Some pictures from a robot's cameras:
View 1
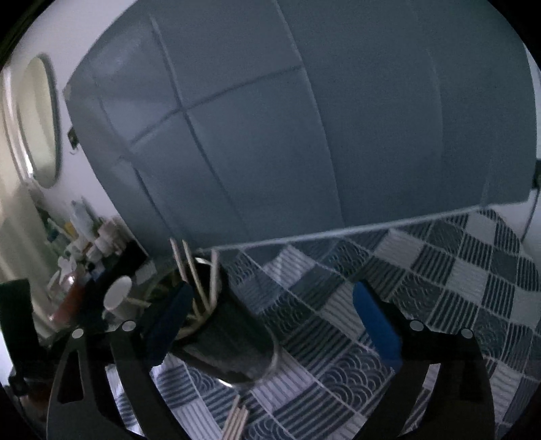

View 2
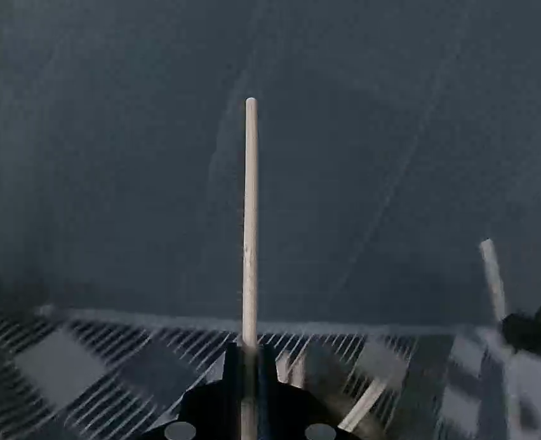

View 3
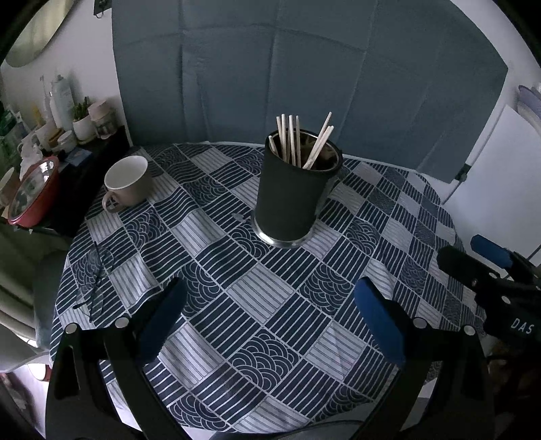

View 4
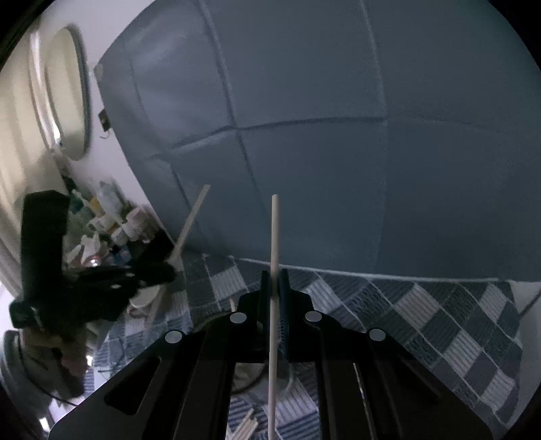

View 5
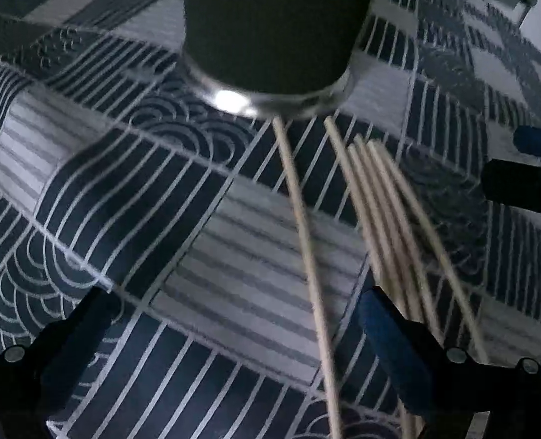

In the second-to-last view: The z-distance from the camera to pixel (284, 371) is 28.8 cm.
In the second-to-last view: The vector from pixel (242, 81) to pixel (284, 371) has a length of 44.8 cm.
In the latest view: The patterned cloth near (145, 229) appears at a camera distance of 13.0 cm.
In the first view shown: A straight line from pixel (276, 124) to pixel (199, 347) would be 30.2 cm long.
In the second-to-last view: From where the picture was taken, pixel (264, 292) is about 9.9 cm away.
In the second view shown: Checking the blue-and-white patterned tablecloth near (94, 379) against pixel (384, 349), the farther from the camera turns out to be pixel (384, 349).
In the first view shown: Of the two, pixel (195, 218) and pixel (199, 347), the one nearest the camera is pixel (199, 347).
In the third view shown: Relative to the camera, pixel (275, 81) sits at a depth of 38.8 cm.
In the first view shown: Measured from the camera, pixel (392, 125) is 25.0 cm away.
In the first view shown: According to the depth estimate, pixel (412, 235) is 32.6 cm from the camera.
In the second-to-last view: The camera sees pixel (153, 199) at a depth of 51.9 cm.
